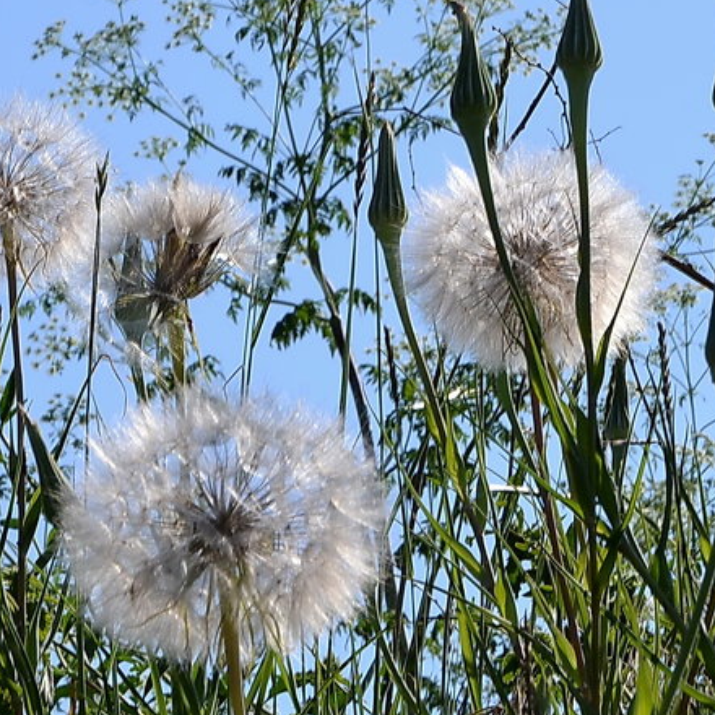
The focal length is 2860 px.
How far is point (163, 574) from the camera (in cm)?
85.8
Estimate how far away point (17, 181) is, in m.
1.12
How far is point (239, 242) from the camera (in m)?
1.13
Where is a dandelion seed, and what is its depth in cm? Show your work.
Pixel: (221, 525)
Edges: (62, 535), (381, 515)
Size in pixels = sqrt((381 - 62)**2 + (535 - 515)**2) = 320 px
True size ~ 9.7 cm
Distance from the camera = focal length * true size / size in pixels = 2860 * 9.7 / 320 = 86.7 cm
